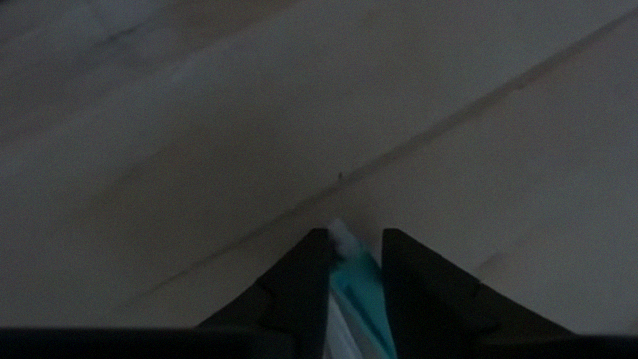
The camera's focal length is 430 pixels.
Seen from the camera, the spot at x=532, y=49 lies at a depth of 11.4 centimeters.
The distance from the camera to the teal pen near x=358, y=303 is 10.6 centimeters.
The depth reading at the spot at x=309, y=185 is 10.3 centimeters.
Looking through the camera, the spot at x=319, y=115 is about 10.1 centimeters away.
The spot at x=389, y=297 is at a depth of 9.4 centimeters.
